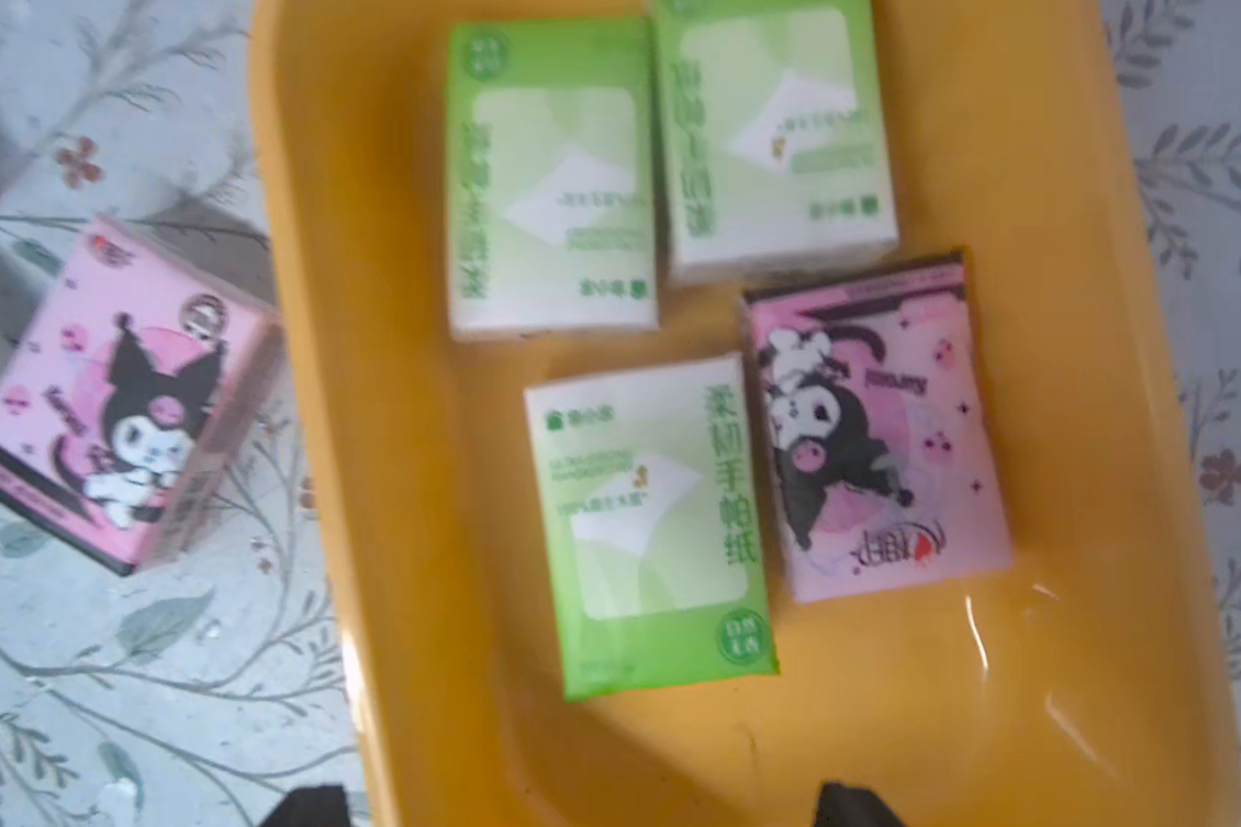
**Question:** Would pulling the pink pack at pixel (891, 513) to the right bring it closer to the centre of the photo?
**Answer:** no

**Question:** Rotate the picture so its left edge becomes the top. Is the green packet at pixel (641, 435) now above or below the pink pack?
**Answer:** above

